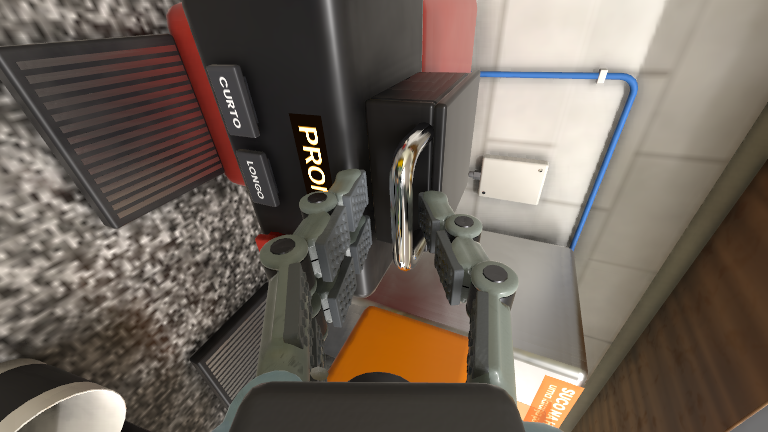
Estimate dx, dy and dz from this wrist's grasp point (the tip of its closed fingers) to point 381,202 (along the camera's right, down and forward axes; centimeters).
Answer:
(-0.6, -0.8, 3.2)

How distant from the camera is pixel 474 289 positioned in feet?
0.320

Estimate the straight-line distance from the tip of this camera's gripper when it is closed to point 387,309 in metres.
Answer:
0.301

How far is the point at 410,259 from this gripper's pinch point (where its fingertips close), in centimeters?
2.3

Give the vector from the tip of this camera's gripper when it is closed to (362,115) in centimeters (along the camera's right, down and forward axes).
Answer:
(-1.6, -5.2, 0.8)

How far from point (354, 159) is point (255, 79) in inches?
2.51

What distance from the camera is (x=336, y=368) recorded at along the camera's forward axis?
1.143ft

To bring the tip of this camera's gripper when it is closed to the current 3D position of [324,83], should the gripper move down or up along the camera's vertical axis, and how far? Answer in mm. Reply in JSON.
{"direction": "up", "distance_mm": 61}

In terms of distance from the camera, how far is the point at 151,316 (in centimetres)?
34.2

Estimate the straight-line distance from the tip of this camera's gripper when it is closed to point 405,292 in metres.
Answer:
0.313

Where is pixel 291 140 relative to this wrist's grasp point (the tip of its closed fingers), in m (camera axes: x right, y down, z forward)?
(-0.056, -0.042, 0.018)

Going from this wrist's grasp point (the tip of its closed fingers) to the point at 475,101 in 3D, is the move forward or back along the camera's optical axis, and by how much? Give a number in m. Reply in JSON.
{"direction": "forward", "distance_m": 0.062}

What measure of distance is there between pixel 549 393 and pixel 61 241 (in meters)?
0.532

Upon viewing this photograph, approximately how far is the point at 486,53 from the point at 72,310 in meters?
0.561

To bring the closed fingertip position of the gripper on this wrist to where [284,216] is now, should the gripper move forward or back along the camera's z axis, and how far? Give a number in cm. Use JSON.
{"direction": "forward", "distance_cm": 5.7}

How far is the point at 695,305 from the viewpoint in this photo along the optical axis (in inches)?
17.42

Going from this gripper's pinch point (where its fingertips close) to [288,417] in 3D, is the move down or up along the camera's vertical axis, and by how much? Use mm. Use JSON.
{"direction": "down", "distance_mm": 21}

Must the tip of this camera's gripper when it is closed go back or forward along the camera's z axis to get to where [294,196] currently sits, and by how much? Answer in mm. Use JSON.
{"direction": "forward", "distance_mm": 41}

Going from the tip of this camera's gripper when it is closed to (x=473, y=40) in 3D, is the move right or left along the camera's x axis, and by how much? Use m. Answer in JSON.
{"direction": "right", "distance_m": 0.111}

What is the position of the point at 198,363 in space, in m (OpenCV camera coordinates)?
(-0.244, 0.194, 0.390)
